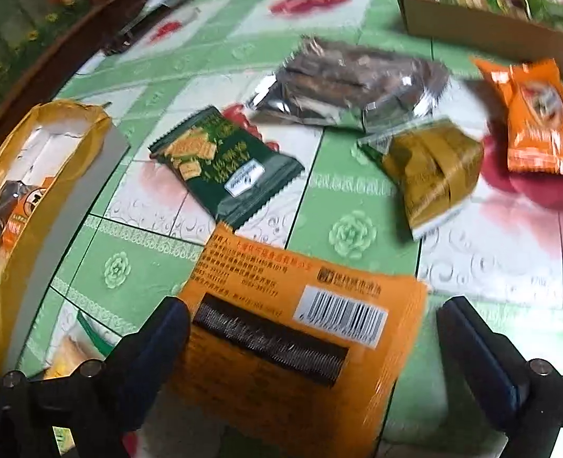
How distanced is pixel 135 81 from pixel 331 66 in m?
0.23

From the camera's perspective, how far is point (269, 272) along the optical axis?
127 mm

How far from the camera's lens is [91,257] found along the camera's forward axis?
183mm

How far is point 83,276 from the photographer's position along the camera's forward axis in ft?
0.58

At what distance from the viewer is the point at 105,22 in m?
1.02

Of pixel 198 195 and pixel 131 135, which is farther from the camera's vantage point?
pixel 131 135

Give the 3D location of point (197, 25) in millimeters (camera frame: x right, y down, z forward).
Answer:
(-108, -242, 326)

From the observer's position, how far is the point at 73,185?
7.24 inches

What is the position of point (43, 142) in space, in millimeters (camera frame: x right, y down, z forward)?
(-278, -92, 287)

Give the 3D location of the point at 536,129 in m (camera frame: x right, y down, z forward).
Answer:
(0.124, -0.047, 0.116)

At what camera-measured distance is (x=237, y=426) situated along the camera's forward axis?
0.11 m

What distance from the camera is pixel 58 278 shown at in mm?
184

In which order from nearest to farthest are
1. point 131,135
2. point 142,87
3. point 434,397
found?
point 434,397, point 131,135, point 142,87

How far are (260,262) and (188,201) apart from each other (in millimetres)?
70

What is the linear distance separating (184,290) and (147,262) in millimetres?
46

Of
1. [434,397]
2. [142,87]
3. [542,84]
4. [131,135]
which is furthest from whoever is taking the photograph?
[142,87]

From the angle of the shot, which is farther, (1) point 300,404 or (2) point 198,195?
(2) point 198,195

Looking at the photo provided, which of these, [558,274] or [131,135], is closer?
[558,274]

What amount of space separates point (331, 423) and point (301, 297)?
0.159 feet

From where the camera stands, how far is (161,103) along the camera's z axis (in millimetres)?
244

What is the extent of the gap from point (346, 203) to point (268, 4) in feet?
0.94

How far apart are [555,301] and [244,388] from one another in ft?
0.42

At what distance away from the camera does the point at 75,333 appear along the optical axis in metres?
0.16
